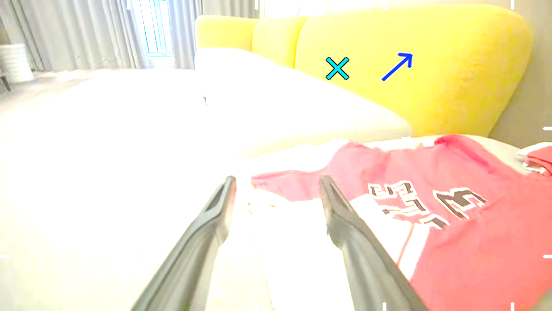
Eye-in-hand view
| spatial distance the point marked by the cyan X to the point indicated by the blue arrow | 40 centimetres |
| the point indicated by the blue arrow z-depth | 66 centimetres |
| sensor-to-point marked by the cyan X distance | 102 centimetres |
